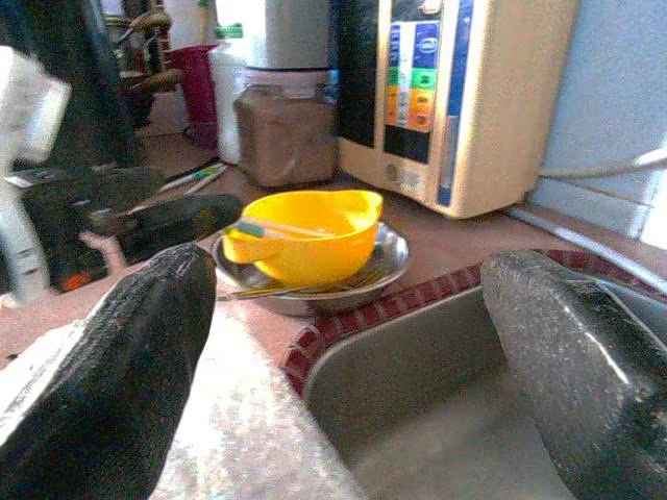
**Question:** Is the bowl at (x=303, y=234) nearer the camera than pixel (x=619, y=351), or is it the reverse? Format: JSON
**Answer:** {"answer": "pixel (x=619, y=351)"}

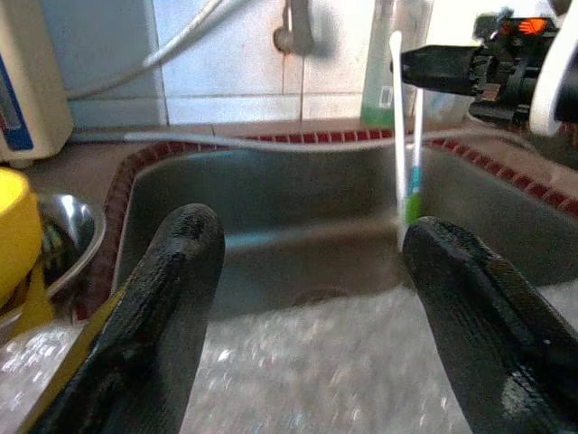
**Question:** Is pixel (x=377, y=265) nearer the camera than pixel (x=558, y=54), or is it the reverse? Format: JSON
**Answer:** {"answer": "pixel (x=558, y=54)"}

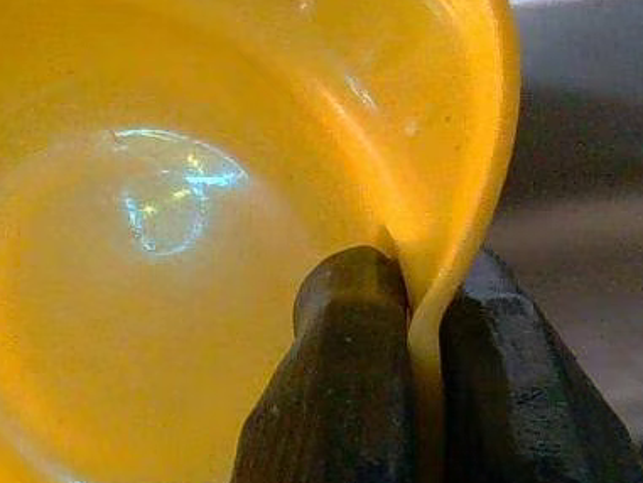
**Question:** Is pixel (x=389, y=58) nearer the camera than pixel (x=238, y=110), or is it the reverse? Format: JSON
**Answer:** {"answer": "pixel (x=389, y=58)"}

